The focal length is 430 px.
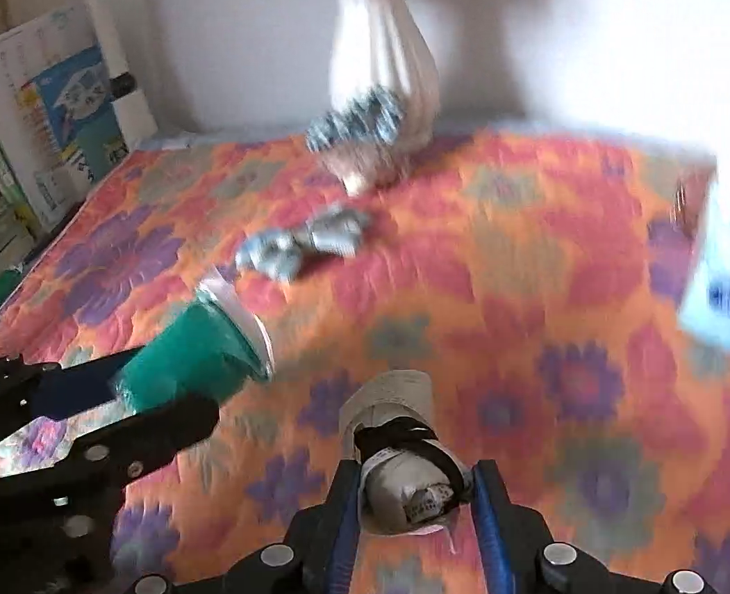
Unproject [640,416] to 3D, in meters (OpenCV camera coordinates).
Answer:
(0.105, 0.043, 0.134)

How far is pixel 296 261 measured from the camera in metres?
0.228

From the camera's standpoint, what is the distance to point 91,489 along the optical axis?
0.087 meters

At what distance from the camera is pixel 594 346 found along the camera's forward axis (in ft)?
0.538

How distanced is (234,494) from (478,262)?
0.161m

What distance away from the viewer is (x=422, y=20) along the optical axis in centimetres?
36.6

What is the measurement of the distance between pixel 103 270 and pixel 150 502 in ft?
0.753

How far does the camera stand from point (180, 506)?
5.62 inches

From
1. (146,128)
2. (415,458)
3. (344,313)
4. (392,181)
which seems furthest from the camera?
(146,128)

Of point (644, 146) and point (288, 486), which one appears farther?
point (644, 146)

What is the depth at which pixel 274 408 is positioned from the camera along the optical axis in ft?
0.564

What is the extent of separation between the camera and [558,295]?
7.53 inches

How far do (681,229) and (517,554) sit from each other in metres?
0.246

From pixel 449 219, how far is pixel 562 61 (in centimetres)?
25.2

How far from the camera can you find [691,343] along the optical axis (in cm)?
15.3

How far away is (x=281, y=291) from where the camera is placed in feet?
0.756

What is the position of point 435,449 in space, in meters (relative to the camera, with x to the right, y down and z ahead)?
(0.018, 0.039, 0.104)

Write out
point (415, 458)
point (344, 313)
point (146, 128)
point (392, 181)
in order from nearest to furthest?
1. point (415, 458)
2. point (344, 313)
3. point (392, 181)
4. point (146, 128)

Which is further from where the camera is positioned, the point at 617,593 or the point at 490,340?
the point at 490,340

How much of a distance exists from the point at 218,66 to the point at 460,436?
52.0 cm

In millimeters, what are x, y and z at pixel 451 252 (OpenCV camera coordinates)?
(46, -25, 230)

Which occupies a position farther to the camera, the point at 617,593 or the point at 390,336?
the point at 390,336

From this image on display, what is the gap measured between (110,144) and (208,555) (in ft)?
1.933
